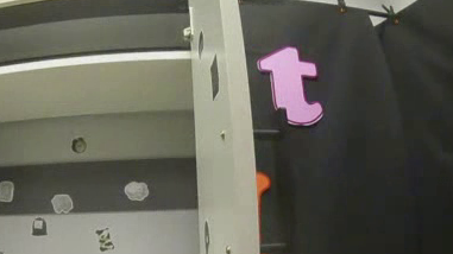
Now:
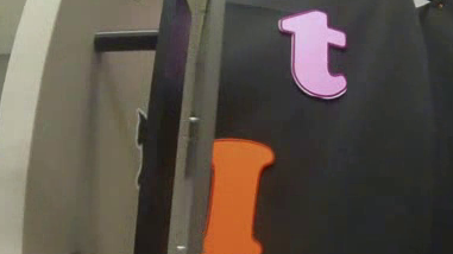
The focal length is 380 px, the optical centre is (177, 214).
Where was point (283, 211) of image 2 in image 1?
[287, 227]
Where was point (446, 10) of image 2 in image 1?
[401, 24]
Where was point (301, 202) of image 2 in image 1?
[299, 216]
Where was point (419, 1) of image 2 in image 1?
[376, 20]
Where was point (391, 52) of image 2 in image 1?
[358, 73]
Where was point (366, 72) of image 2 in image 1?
[338, 96]
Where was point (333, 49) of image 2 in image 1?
[306, 80]
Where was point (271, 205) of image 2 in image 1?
[278, 223]
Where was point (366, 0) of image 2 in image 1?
[330, 28]
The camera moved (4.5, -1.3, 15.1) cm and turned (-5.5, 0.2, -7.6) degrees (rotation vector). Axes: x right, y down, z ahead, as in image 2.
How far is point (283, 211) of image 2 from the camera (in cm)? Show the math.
Same point in image 1: (287, 227)
Lens distortion: small
Corrected for the turn = (287, 227) rotated by (5.5, -0.2, 7.6) degrees = (285, 205)
Parallax in y = 205 - 211 = -6 px, too small to triangulate
Estimated depth ~ 87.4 cm
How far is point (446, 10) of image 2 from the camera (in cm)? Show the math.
Same point in image 1: (401, 24)
Lens distortion: too large to triangulate
Estimated depth ~ 82.9 cm
